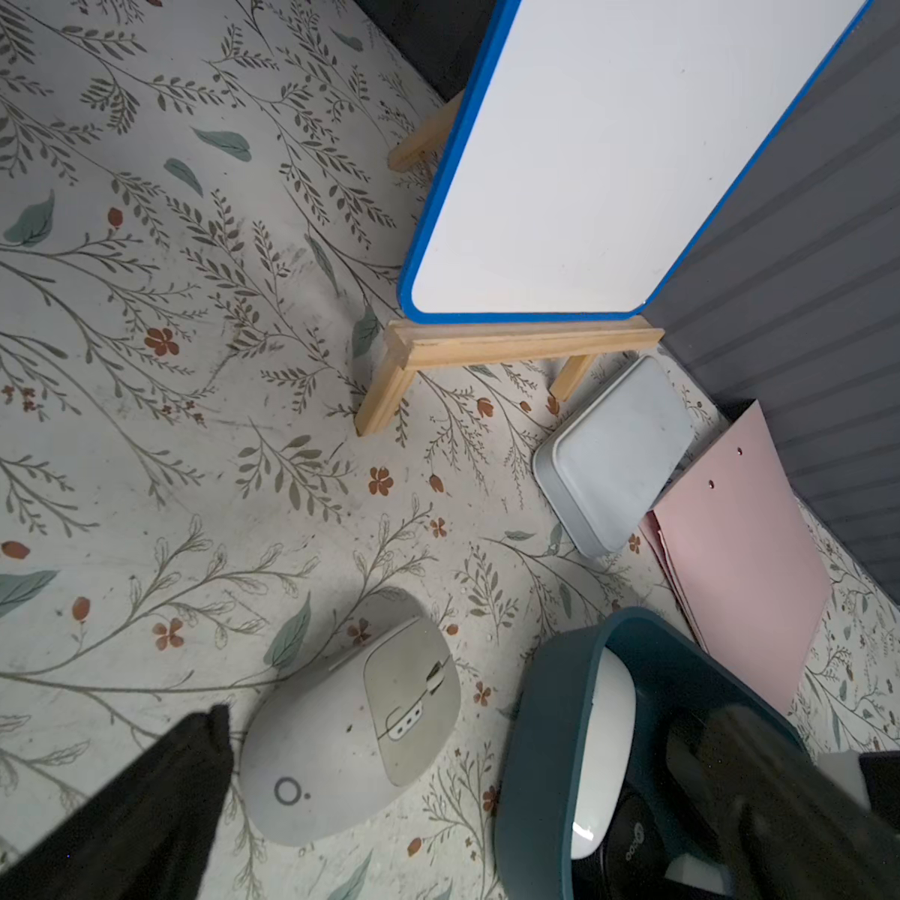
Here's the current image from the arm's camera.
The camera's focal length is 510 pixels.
- Compare the depth of the teal storage box and the pink folder. Which is farther?
- Of the two, the teal storage box and the pink folder, the farther is the pink folder.
- Tell me the actual length of the white mouse seen at (349, 733). (Unit: millimetres)
- Based on the photo, the length of the white mouse seen at (349, 733) is estimated at 104 millimetres.
